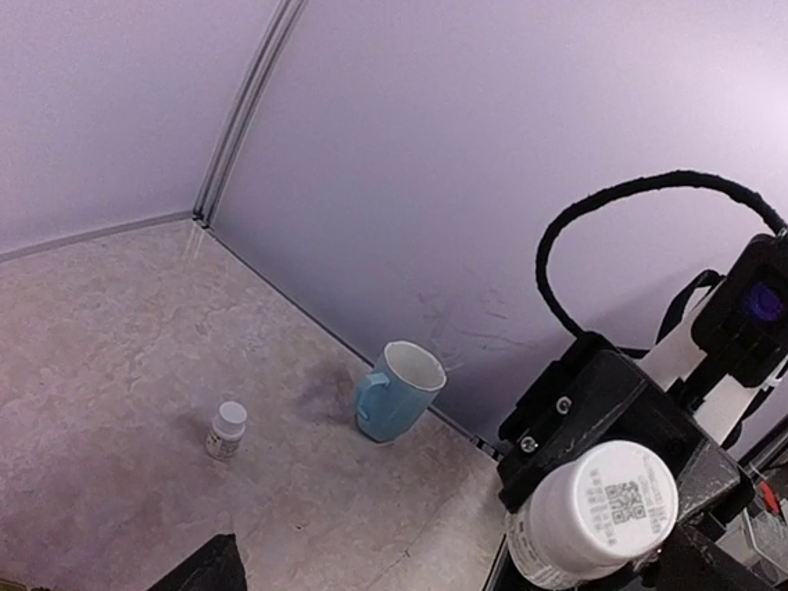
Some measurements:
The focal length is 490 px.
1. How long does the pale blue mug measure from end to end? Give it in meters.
Around 0.131 m, longest side.
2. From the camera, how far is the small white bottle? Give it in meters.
0.434 m or so.
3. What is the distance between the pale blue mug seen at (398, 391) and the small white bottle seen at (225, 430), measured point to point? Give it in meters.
I get 0.197 m.
